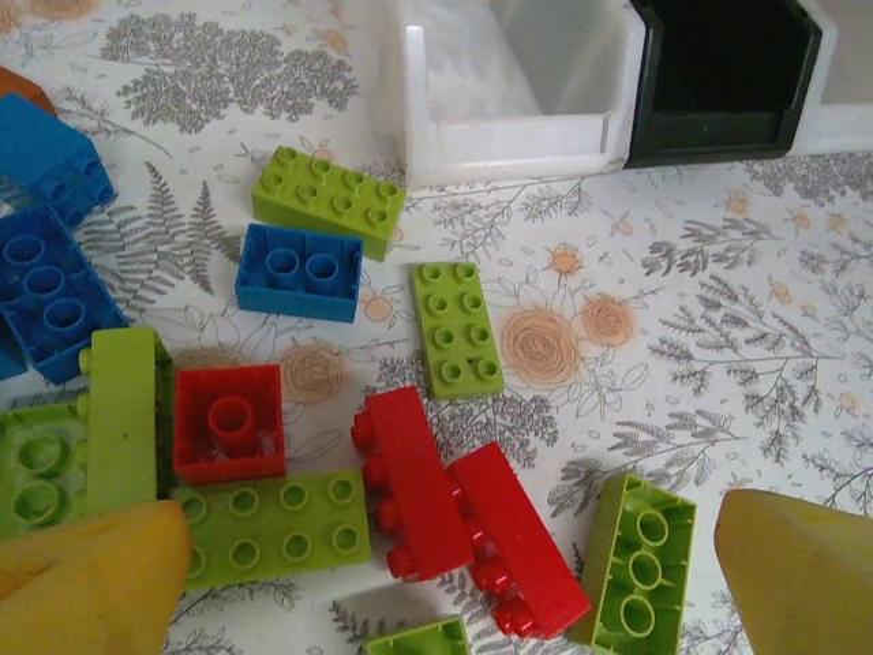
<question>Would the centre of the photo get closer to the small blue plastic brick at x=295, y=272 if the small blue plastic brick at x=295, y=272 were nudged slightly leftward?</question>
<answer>No.</answer>
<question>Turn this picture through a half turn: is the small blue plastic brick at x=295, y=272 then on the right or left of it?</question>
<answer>Right.</answer>
